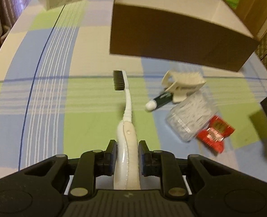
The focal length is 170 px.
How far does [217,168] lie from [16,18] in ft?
5.64

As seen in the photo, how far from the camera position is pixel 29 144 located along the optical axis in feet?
0.72

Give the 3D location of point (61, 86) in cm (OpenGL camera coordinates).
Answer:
(-13.0, 3.9, -28.0)

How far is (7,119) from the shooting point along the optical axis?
0.751 feet

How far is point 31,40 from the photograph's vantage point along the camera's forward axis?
32.8 centimetres

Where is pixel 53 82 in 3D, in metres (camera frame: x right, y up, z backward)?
(-0.148, 0.047, -0.281)

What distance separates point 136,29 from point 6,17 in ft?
5.02

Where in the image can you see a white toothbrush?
[126, 115]

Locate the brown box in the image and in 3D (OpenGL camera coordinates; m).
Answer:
[177, 34], at (0.085, 0.142, -0.292)

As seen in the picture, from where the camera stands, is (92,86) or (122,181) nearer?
(122,181)

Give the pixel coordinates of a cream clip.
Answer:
[181, 88]

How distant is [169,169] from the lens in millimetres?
81

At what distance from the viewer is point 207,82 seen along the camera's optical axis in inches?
13.56

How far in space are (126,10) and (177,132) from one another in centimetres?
21.9

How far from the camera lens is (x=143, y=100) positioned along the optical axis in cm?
29.3

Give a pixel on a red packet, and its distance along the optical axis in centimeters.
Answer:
[215,134], 24.8 centimeters

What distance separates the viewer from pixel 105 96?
0.28 m

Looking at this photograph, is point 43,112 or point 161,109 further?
point 161,109

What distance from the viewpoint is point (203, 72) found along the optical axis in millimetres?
358

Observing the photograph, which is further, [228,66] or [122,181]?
[228,66]

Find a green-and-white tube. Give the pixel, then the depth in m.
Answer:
(158, 101), 0.283 m

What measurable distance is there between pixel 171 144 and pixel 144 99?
90mm
